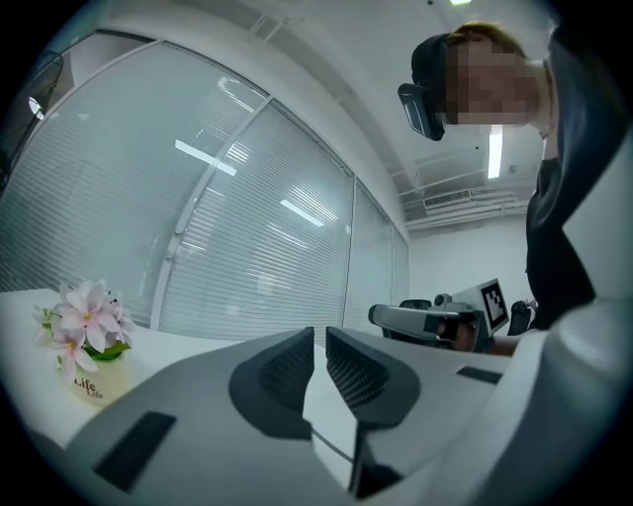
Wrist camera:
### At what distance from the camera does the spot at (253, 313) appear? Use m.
0.64 metres

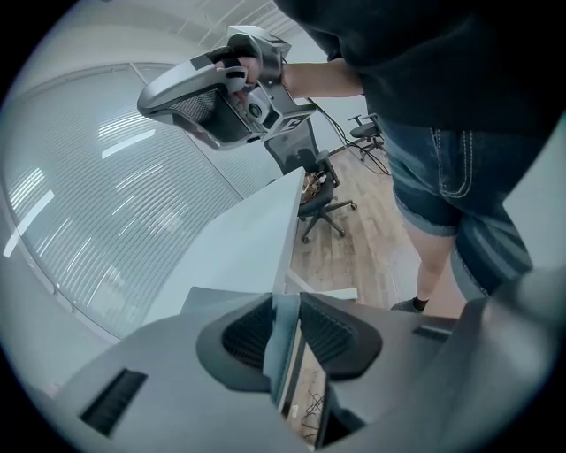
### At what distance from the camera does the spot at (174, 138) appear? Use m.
0.61 metres

